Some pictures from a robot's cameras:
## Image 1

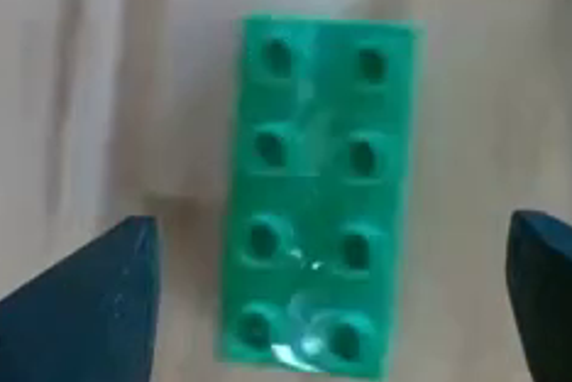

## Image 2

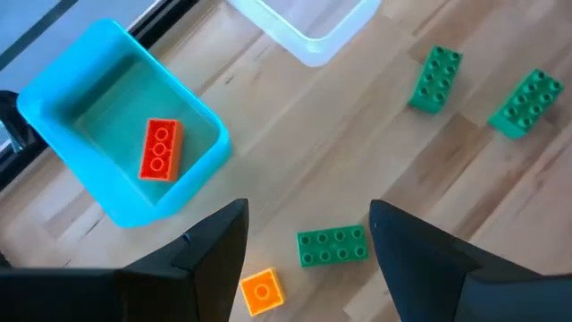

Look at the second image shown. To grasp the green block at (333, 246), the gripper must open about 3.3 cm.
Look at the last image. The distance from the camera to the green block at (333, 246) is 26.6 cm.
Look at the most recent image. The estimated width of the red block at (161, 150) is 3.7 cm.
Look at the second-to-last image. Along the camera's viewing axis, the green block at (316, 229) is 14.0 cm out.
